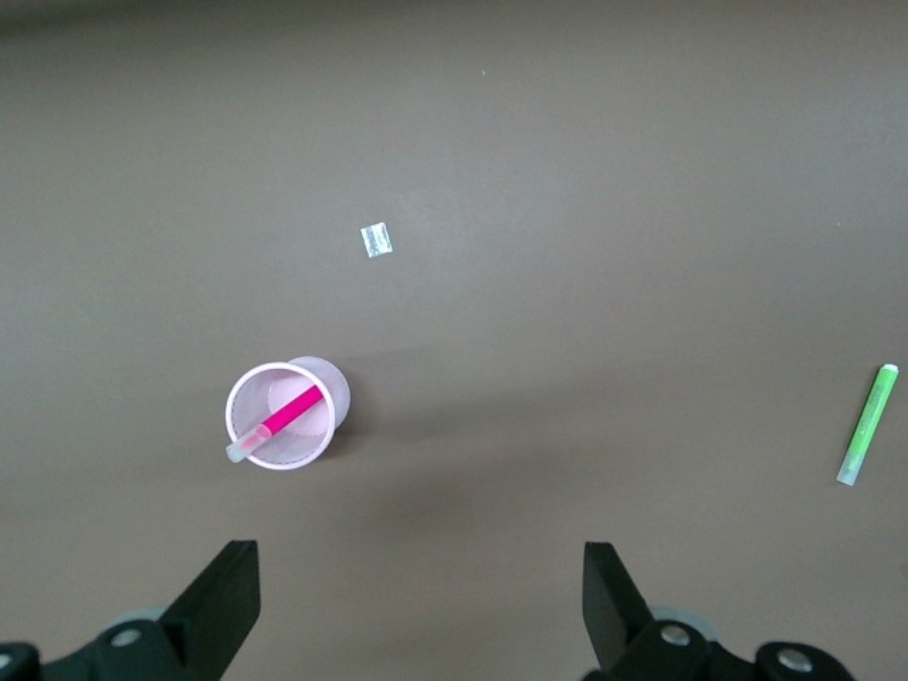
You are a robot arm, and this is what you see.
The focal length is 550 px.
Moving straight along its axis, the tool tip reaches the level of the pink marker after 28.0 cm.
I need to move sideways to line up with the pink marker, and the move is 16.2 cm left.
